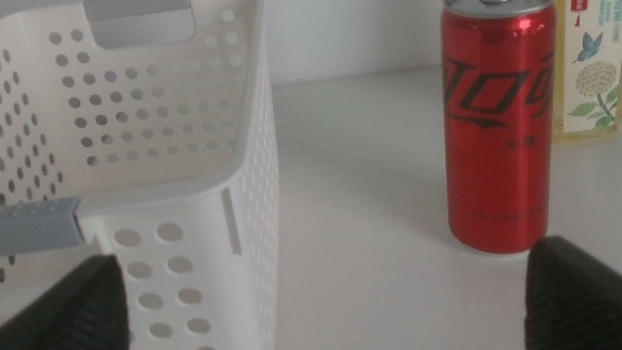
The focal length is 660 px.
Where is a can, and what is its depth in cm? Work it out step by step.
Location: (500, 115)
Opposite edges: (444, 116), (551, 116)
Size in pixels = 551 - 444 = 107 px
True size: about 5.2 cm
Depth = focal length * true size / size in pixels = 660 * 5.2 / 107 = 32.1 cm
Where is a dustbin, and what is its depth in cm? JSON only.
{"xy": [64, 155], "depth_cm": 49.1}
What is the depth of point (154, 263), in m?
0.245
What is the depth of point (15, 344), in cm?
8.5
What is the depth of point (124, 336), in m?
0.115
